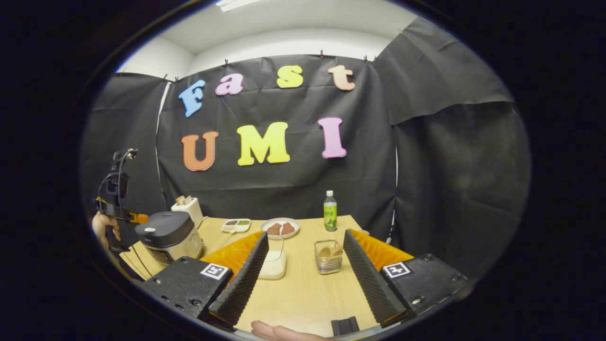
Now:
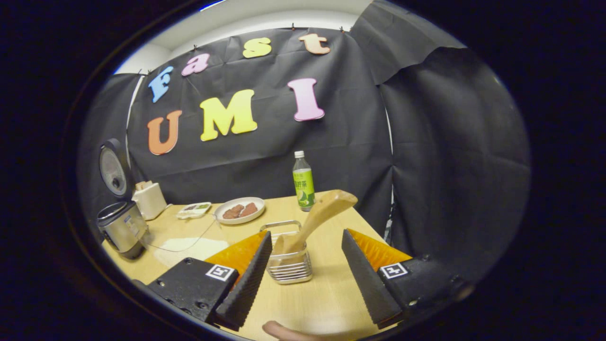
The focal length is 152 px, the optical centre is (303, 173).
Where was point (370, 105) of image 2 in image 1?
[384, 145]
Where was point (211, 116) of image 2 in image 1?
[248, 143]
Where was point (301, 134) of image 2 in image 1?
[326, 168]
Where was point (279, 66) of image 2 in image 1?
[310, 101]
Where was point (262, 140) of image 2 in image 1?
[293, 171]
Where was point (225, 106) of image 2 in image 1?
[261, 135]
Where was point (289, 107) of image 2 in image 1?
[317, 144]
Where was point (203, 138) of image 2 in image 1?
[240, 162]
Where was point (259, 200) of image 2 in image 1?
[293, 221]
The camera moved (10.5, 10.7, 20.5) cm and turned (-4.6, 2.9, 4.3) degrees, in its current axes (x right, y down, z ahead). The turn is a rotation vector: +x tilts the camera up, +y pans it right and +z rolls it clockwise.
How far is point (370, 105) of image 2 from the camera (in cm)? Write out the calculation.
In image 1: (384, 145)
Lens distortion: too large to triangulate
Depth: about 73.5 cm
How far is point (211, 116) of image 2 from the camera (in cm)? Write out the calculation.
In image 1: (248, 143)
Lens distortion: too large to triangulate
Depth: about 72.0 cm
